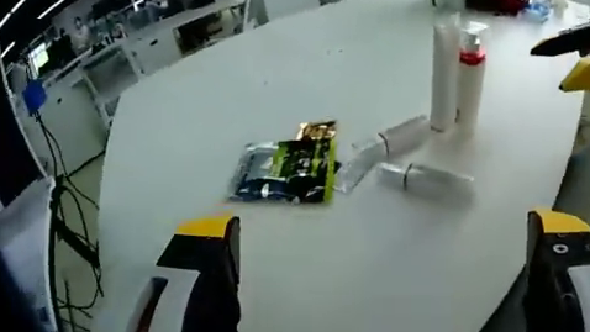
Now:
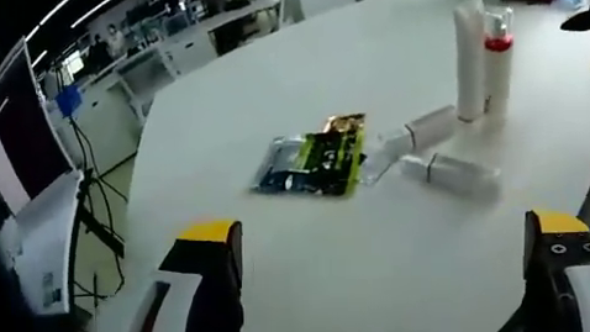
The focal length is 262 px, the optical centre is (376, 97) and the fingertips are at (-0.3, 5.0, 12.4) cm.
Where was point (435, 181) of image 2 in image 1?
[411, 189]
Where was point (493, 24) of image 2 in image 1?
[467, 39]
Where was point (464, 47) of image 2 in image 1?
[440, 61]
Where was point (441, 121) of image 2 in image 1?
[413, 130]
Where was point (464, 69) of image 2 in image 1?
[439, 82]
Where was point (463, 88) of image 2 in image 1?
[437, 99]
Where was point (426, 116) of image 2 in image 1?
[399, 126]
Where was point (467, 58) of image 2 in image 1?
[442, 71]
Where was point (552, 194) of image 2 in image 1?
[523, 200]
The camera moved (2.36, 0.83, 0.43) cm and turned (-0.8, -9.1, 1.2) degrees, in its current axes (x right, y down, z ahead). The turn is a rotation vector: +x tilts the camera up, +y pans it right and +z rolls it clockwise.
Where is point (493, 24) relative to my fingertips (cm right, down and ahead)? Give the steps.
In image 1: (467, 39)
Lens distortion: too large to triangulate
Depth ≈ 29.6 cm
Right of the camera ≈ 14.5 cm
Down from the camera ≈ -9.2 cm
Offset = (right, down, depth) - fingertips = (14.5, -9.2, 29.6) - (-0.3, 5.0, 12.4) = (14.8, -14.2, 17.2) cm
Would the fingertips close on that exact spot? no
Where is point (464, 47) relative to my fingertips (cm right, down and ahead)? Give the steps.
In image 1: (440, 61)
Lens distortion: too large to triangulate
Depth ≈ 27.8 cm
Right of the camera ≈ 9.8 cm
Down from the camera ≈ -5.6 cm
Offset = (right, down, depth) - fingertips = (9.8, -5.6, 27.8) - (-0.3, 5.0, 12.4) = (10.1, -10.6, 15.4) cm
Would the fingertips close on that exact spot? no
